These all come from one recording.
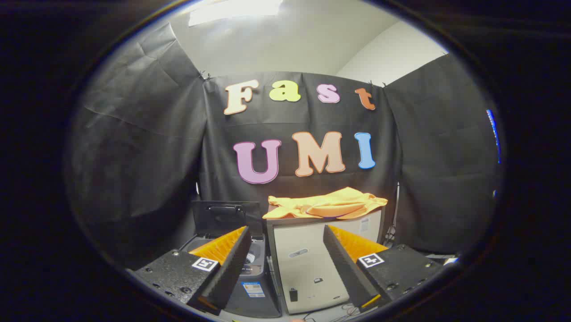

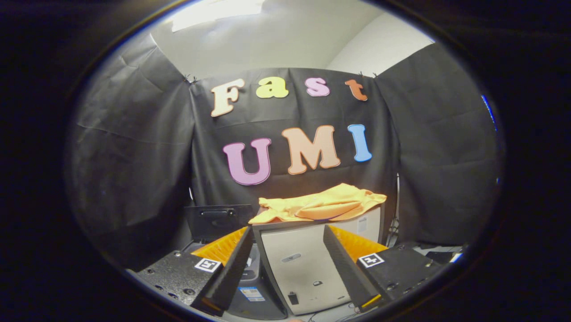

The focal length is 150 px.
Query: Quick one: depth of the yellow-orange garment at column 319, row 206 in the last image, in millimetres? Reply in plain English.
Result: The camera is separated from the yellow-orange garment at column 319, row 206 in the last image by 333 mm.
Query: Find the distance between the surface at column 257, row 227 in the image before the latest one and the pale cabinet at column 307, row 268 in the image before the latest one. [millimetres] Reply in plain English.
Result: The Euclidean distance from the surface at column 257, row 227 in the image before the latest one to the pale cabinet at column 307, row 268 in the image before the latest one measures 347 mm.
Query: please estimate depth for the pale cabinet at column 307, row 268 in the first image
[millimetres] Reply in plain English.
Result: The depth of the pale cabinet at column 307, row 268 in the first image is 337 mm.
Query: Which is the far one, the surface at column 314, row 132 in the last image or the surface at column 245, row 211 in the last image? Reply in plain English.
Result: Of the surface at column 314, row 132 in the last image and the surface at column 245, row 211 in the last image, the one sitting further away is the surface at column 314, row 132 in the last image.
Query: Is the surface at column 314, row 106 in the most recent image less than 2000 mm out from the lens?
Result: Yes
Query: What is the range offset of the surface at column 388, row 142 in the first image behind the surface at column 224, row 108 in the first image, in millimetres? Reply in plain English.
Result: Taking the surface at column 224, row 108 in the first image as the reference, the surface at column 388, row 142 in the first image is farther away by 145 mm.
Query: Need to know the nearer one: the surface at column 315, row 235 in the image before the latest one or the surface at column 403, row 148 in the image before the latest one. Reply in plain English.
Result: Comparing the surface at column 315, row 235 in the image before the latest one with the surface at column 403, row 148 in the image before the latest one, the nearer to the camera is the surface at column 315, row 235 in the image before the latest one.
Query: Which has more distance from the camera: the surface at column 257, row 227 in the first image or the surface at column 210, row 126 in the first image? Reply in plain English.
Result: Seen from the camera, of the surface at column 210, row 126 in the first image and the surface at column 257, row 227 in the first image the further one is the surface at column 210, row 126 in the first image.
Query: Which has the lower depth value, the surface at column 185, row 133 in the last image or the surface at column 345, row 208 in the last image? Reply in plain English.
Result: Of the surface at column 185, row 133 in the last image and the surface at column 345, row 208 in the last image, the one in front from the camera's view is the surface at column 345, row 208 in the last image.
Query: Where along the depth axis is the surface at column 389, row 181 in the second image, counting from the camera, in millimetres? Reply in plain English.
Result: The range from the camera to the surface at column 389, row 181 in the second image is 977 mm.
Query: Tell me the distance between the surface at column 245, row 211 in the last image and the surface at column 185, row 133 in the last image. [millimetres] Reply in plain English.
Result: The actual distance between the surface at column 245, row 211 in the last image and the surface at column 185, row 133 in the last image is close to 690 mm.
